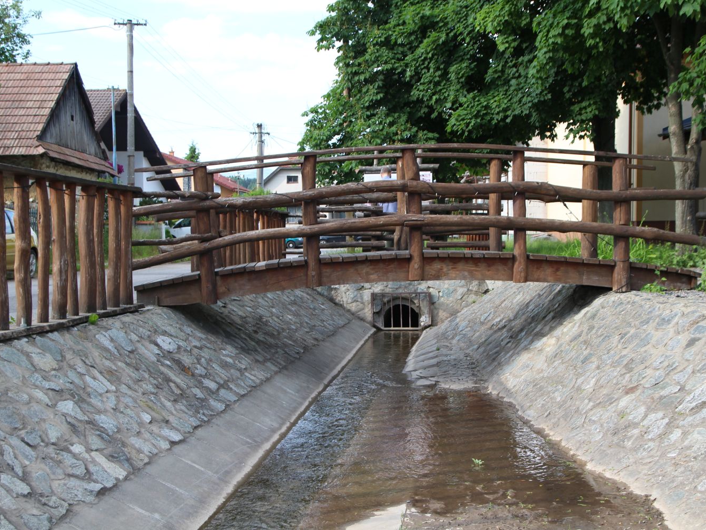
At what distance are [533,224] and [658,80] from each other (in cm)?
675

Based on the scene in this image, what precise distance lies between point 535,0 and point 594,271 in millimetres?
7102

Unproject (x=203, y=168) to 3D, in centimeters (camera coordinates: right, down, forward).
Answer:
(-204, -132, 979)

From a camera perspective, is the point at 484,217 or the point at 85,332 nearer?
the point at 85,332

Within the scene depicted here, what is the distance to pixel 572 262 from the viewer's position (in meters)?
9.78

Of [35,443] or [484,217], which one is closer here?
[35,443]

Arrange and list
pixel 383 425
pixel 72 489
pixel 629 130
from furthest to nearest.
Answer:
pixel 629 130 → pixel 383 425 → pixel 72 489

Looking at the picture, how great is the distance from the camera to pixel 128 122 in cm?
2998

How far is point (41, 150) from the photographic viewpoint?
23.0 m

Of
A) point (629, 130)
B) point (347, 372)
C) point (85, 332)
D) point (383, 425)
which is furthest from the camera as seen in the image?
point (629, 130)

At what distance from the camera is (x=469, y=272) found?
10.0m

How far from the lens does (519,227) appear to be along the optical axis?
32.3ft

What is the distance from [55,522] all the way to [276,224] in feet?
37.5

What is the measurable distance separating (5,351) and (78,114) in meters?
24.2

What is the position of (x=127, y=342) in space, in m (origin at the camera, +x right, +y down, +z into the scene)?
(-2.40, 0.82, 7.63)

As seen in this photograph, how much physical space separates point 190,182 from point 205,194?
5025cm

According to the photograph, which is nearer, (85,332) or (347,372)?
(85,332)

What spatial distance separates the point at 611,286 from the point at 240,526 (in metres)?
6.29

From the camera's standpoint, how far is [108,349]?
7.18 meters

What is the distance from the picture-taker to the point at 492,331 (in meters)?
13.5

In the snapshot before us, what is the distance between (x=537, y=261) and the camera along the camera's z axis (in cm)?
998

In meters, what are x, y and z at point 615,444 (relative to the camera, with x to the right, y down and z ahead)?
(2.41, 1.66, 6.54)

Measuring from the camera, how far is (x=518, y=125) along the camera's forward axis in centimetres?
1709
